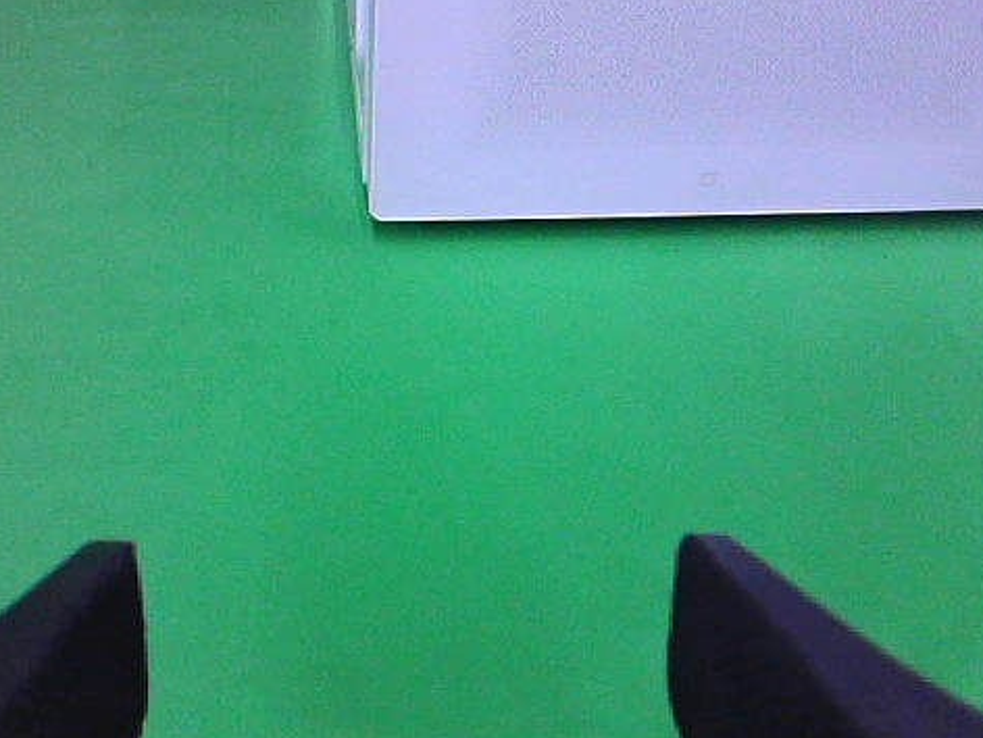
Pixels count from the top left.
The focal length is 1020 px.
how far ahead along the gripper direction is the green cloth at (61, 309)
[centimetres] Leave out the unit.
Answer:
37.7
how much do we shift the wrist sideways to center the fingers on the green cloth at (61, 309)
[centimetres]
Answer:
left by 16.5
